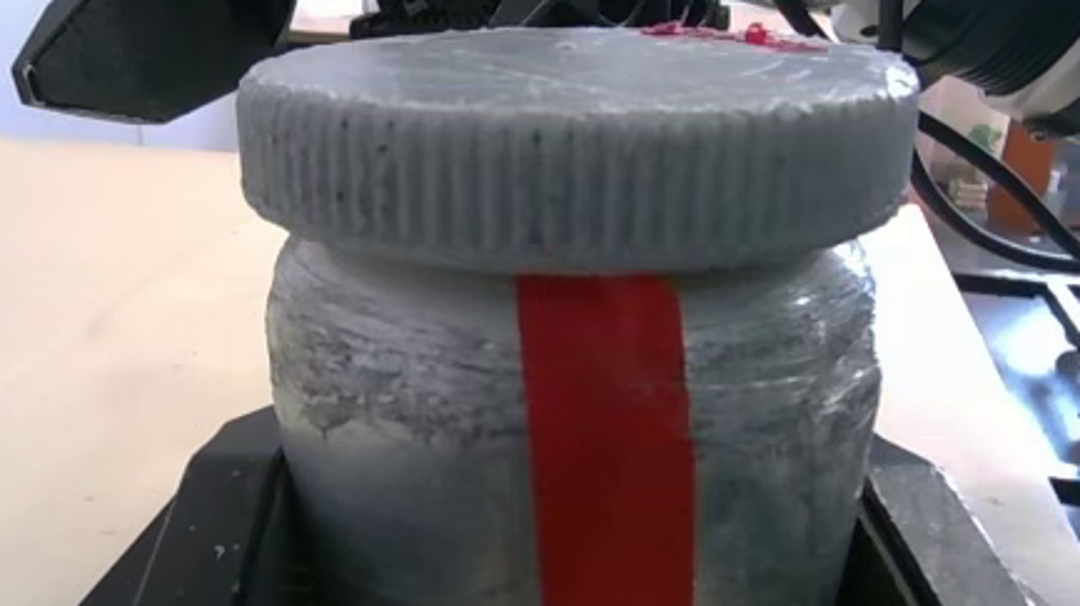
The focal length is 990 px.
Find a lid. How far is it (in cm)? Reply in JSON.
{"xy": [577, 143], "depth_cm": 5.6}
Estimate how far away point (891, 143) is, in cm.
6.2
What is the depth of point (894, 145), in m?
0.062
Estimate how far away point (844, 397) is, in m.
0.065
